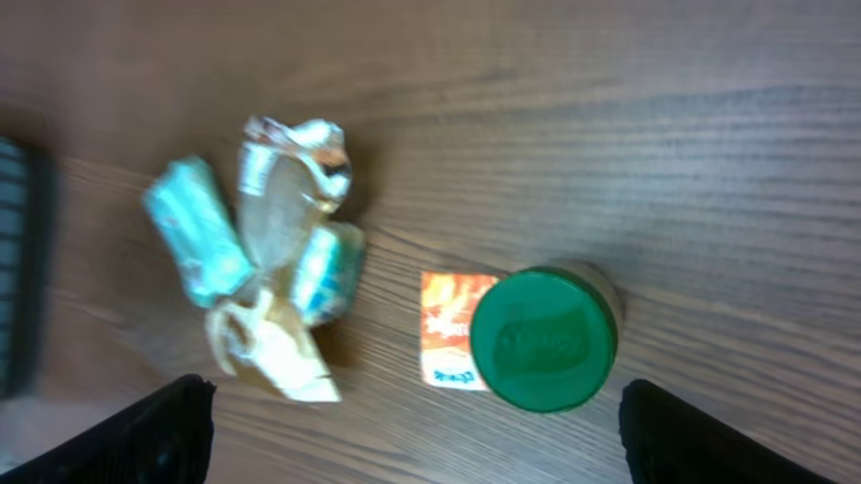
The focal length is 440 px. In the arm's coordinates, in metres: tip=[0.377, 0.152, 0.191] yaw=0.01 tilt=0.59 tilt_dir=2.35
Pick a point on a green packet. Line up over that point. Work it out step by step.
Green packet: pixel (183, 203)
Spot straight below the gripper: (534, 313)
Gap right in the picture ≈ -0.326 m
Gap up in the picture ≈ 0.061 m
Picture right, in the arm's axes = (cos(yaw), sin(yaw)) = (cos(0.01), sin(0.01)) = (1.000, 0.010)
Picture up, in the arm's axes = (-sin(yaw), cos(yaw)) = (-0.010, 1.000)
Move = gap right × picture right + gap up × picture up = -0.326 × (1.000, 0.010) + 0.061 × (-0.010, 1.000) = (-0.327, 0.058) m
Goal = tip + move = (0.377, 0.152) + (-0.327, 0.058) = (0.050, 0.210) m
Distance to move = √((-0.327)² + 0.058²) = 0.332 m
Lined up already (within 0.02 m)? 0.332 ≥ 0.02, so no
